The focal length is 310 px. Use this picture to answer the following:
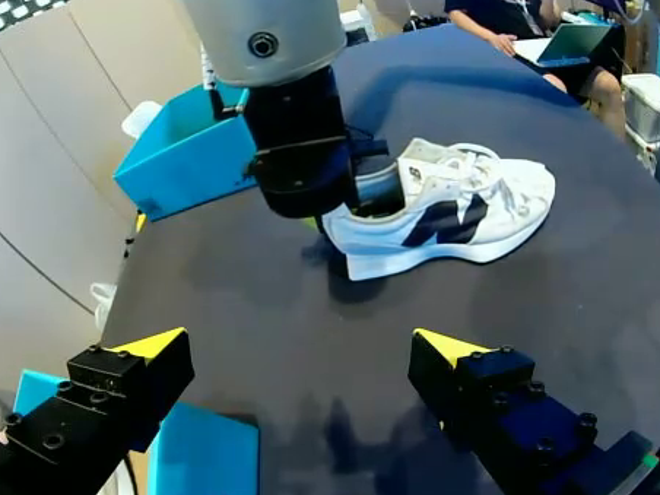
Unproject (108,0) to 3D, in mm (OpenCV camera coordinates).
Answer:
(-1726, -1927, 1357)

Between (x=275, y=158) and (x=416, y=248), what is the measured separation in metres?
0.190

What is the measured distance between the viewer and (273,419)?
0.937ft

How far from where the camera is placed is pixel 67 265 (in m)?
1.241

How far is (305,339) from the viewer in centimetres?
33.6

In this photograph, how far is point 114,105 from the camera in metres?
1.833

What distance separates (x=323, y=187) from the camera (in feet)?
0.636

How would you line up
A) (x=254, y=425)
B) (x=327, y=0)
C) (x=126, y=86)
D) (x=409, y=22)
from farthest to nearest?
(x=126, y=86), (x=409, y=22), (x=254, y=425), (x=327, y=0)

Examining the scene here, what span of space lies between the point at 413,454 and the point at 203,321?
0.311 meters

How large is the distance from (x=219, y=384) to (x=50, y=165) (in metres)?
1.853

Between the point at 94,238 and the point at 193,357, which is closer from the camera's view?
the point at 193,357

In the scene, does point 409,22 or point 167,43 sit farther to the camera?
point 167,43

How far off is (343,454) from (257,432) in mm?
93

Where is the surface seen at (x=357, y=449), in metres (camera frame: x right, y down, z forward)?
(0.029, 0.191, 0.247)

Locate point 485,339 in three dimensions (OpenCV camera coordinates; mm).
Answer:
(157, 95, 274)

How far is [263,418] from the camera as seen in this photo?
0.948 feet

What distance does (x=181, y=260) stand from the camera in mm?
485

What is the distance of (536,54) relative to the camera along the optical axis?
2.762ft

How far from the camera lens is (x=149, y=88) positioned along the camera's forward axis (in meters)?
2.019

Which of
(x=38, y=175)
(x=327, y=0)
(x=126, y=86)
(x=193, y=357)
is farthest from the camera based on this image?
(x=126, y=86)

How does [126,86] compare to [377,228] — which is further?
[126,86]

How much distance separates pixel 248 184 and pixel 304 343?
1.079 feet

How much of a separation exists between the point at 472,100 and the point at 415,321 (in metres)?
0.463
